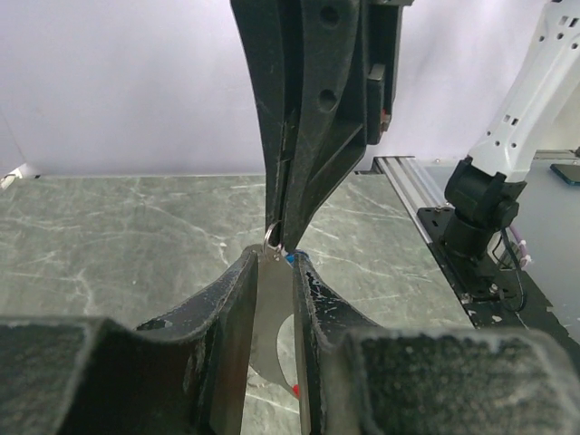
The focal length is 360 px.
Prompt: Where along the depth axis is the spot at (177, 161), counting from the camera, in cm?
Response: About 72.4 cm

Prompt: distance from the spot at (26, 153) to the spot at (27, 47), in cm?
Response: About 20.6 cm

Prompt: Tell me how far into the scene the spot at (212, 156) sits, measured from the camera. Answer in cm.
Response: About 72.5 cm

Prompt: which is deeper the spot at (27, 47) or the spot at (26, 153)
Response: The spot at (26, 153)

